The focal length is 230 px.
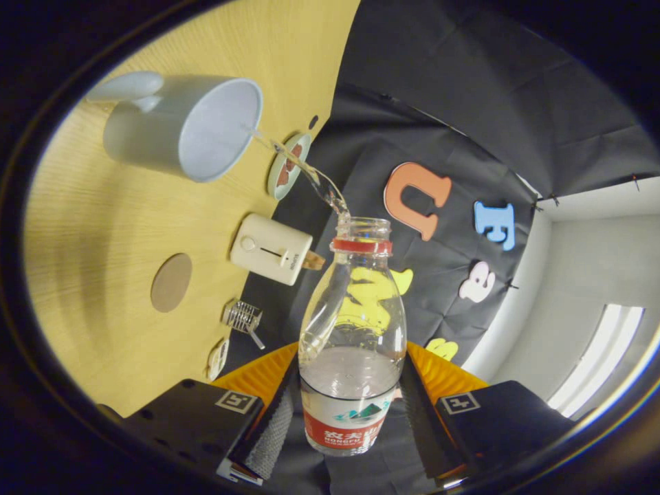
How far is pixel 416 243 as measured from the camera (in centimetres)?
93.5

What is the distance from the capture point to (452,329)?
1049 mm

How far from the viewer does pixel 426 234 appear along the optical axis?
3.073 feet

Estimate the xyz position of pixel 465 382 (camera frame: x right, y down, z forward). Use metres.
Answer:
(0.060, 0.071, 0.071)

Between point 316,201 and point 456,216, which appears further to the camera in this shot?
point 456,216

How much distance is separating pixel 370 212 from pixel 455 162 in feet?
1.715

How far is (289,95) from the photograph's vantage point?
0.347 m

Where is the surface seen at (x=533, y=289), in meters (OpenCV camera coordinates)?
(1.763, 0.408, 1.329)

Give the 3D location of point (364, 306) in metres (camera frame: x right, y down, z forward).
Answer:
(0.015, 0.031, 0.099)

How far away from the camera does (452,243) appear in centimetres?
96.9

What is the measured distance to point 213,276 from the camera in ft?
1.511

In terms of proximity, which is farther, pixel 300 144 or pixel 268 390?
pixel 300 144

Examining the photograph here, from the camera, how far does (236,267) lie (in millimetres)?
610

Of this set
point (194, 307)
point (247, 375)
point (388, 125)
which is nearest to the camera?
point (247, 375)

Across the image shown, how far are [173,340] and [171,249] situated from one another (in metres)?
0.212

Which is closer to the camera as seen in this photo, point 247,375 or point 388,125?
point 247,375

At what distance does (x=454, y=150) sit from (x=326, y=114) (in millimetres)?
615

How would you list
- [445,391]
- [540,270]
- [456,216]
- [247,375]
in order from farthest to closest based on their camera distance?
[540,270] > [456,216] > [247,375] > [445,391]

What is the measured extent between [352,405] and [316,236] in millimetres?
768

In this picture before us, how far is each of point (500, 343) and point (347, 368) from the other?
2.060m

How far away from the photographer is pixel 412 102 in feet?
2.360

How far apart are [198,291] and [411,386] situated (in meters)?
0.448

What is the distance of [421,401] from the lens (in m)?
0.065
